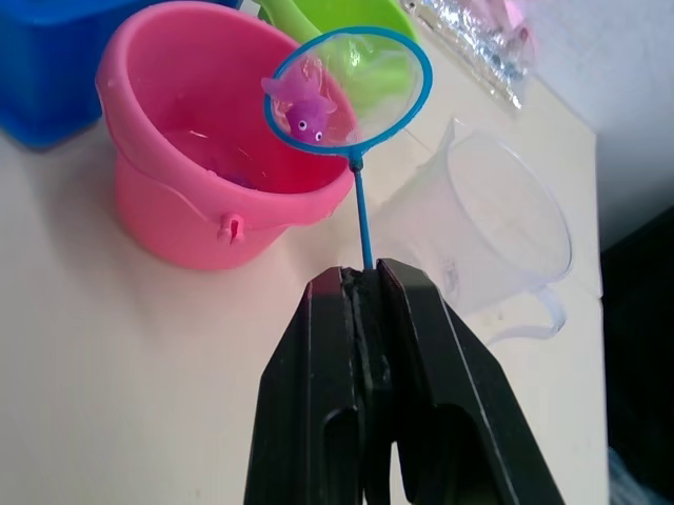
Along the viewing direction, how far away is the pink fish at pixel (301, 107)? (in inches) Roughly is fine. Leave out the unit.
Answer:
7
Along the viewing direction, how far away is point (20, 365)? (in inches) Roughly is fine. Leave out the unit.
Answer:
6
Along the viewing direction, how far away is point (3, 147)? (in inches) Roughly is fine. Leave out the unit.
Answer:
7
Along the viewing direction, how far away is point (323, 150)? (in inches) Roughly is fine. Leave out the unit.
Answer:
7
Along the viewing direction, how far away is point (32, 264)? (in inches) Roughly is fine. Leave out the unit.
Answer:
7
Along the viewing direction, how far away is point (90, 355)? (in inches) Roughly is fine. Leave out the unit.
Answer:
7
